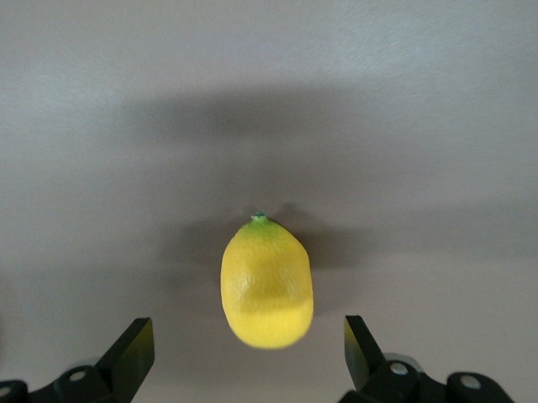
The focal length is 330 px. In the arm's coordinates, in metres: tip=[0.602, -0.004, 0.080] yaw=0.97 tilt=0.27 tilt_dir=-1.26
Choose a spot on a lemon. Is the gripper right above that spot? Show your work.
Lemon: pixel (266, 284)
Where the gripper would land: (260, 286)
Error right in the picture ≈ 0.003 m
Error up in the picture ≈ 0.001 m
Picture right, in the arm's axes = (cos(yaw), sin(yaw)) = (cos(0.97), sin(0.97)) = (0.565, 0.825)
Picture up, in the arm's axes = (-sin(yaw), cos(yaw)) = (-0.825, 0.565)
Move = error right · picture right + error up · picture up = 0.003 · (0.565, 0.825) + 0.001 · (-0.825, 0.565) = (0.001, 0.003) m
New position = tip + move = (0.602, -0.004) + (0.001, 0.003) = (0.603, -0.001) m
Distance to move = √(0.001² + 0.003²) = 0.003 m
Lined up (within 0.02 m)? 0.003 < 0.02, so yes
